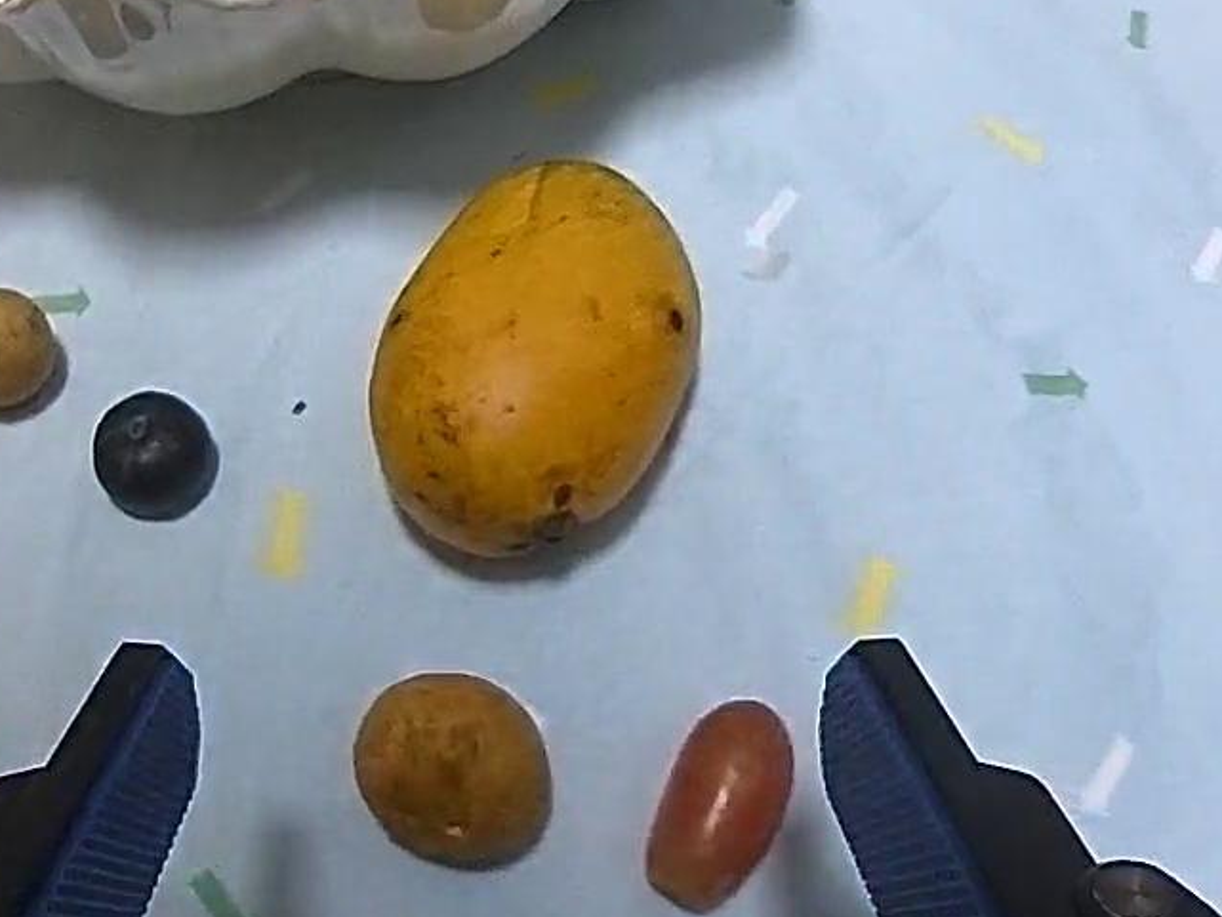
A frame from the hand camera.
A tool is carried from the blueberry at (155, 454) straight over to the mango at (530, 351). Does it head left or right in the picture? right
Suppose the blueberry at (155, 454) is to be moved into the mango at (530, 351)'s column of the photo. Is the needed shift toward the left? no
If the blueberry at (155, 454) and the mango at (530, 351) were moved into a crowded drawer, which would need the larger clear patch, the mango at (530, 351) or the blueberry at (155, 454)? the mango
